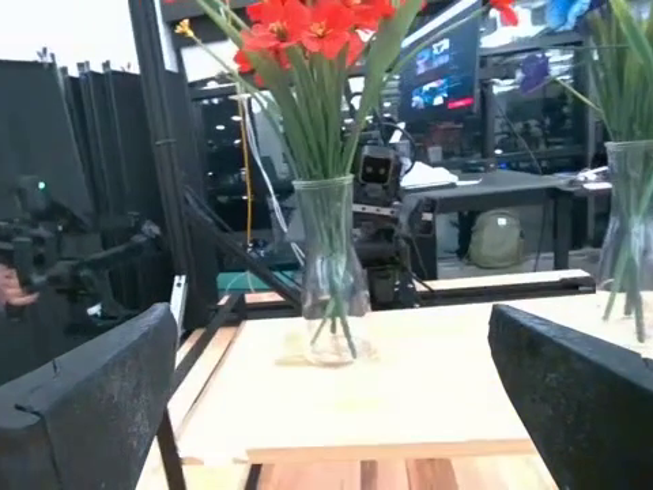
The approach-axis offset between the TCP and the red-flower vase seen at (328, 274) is 20.5 cm.
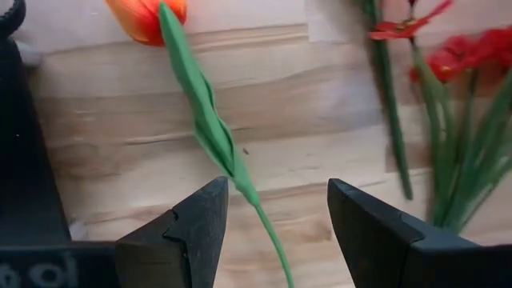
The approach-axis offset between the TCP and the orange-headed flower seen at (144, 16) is 3.4 cm.
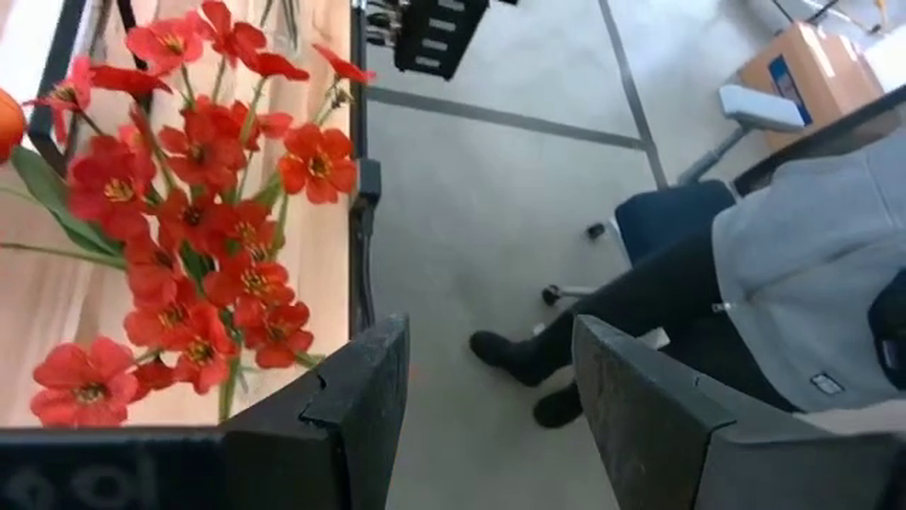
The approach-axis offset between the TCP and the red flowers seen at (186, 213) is 9.8 cm.
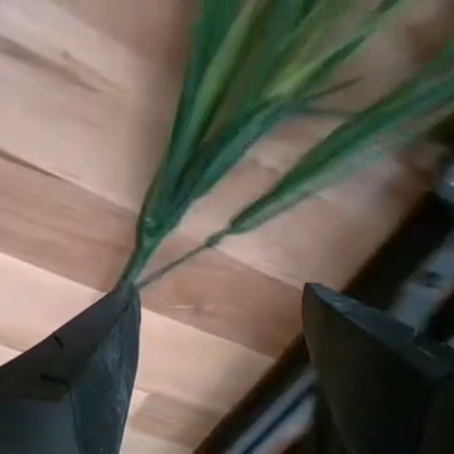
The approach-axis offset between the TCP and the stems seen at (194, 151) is 5.6 cm.
